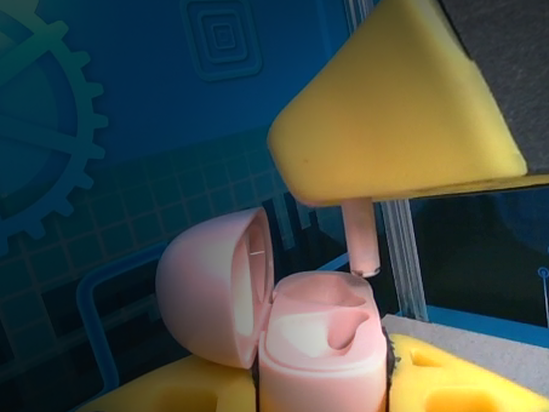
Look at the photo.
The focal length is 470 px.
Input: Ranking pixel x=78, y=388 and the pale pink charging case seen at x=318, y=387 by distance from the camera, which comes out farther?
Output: pixel x=78, y=388
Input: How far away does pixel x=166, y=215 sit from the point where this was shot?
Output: 608 mm
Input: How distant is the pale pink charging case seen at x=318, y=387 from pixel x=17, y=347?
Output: 531 mm
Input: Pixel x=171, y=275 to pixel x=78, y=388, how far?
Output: 546 mm
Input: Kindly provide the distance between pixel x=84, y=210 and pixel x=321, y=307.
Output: 515 mm
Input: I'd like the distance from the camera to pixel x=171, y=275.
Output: 74 mm
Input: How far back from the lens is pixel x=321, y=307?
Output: 81 mm
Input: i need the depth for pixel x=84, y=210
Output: 547 mm
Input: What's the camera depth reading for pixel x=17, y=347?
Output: 508 mm
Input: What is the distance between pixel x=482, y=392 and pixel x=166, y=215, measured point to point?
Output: 567 mm
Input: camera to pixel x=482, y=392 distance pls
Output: 66 mm
